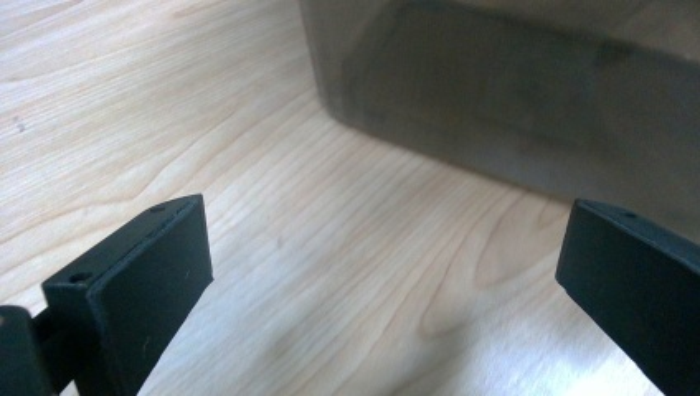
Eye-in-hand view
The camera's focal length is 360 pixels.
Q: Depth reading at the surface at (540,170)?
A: 15.1 centimeters.
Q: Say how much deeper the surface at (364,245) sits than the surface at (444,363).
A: 2.1 centimeters.
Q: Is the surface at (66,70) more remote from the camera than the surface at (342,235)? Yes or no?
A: Yes.
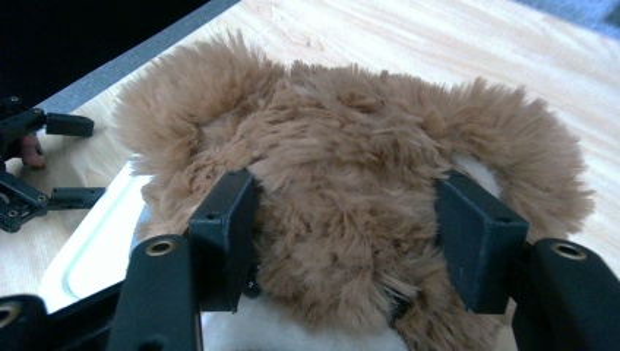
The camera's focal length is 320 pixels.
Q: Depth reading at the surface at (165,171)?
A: 11.0 centimeters.
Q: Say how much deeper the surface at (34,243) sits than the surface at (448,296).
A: 20.3 centimeters.
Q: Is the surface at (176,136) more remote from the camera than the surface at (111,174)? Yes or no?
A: No.
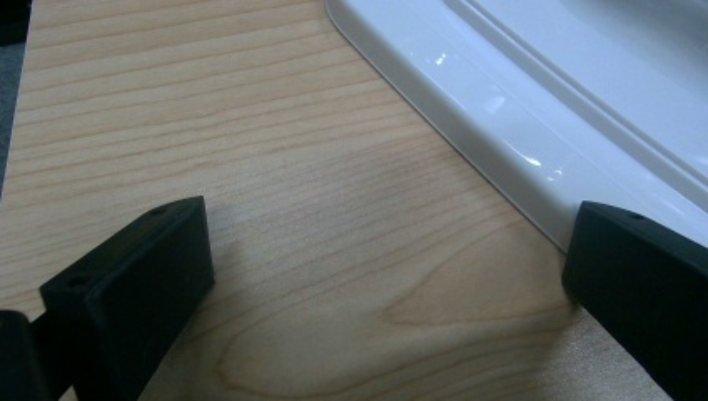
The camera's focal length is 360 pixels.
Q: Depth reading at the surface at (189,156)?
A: 11.2 centimeters.
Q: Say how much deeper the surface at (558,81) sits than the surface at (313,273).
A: 2.3 centimeters.
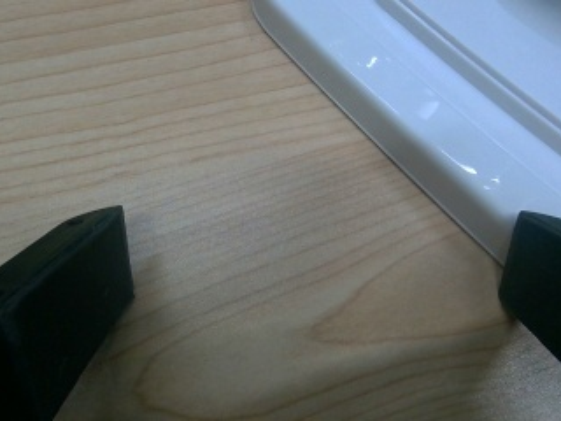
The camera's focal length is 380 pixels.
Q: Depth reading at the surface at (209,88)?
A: 12.4 centimeters.
